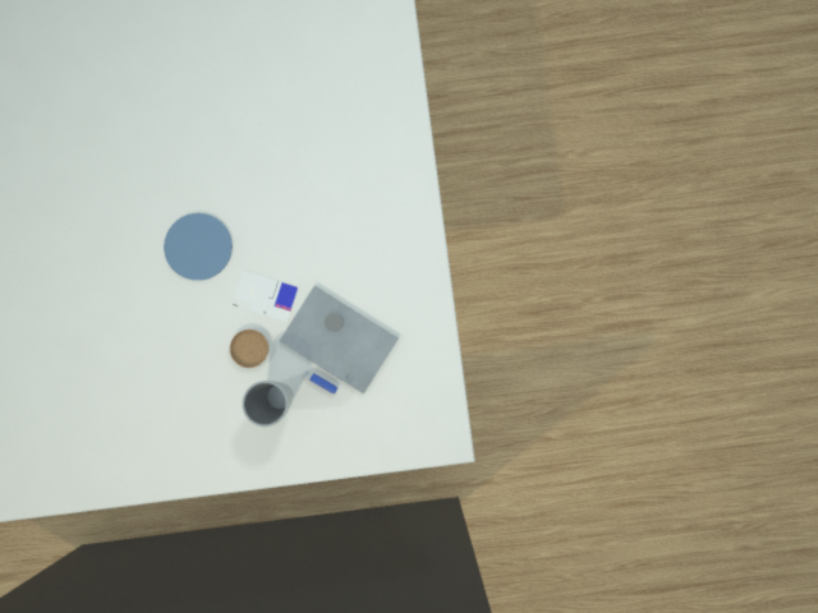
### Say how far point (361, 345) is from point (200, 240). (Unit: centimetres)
Approximately 28 centimetres.

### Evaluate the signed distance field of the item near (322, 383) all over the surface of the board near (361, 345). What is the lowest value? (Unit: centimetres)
Approximately 1 centimetre.

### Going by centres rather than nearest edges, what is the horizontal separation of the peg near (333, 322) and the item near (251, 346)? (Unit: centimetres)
Approximately 13 centimetres.

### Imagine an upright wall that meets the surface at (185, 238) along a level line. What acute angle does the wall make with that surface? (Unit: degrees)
Approximately 90°.

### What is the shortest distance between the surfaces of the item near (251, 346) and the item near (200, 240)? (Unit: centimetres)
Approximately 9 centimetres.

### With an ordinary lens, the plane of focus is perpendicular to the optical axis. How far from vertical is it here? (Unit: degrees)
Approximately 87°.

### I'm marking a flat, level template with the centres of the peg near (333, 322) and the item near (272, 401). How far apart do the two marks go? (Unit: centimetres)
Approximately 13 centimetres.

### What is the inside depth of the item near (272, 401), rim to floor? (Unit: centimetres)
Approximately 8 centimetres.

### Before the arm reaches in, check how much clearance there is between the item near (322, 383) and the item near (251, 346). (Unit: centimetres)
Approximately 6 centimetres.

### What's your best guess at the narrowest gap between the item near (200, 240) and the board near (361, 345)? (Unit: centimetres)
Approximately 13 centimetres.

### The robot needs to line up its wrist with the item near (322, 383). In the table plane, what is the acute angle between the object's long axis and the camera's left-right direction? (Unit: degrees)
Approximately 30°.

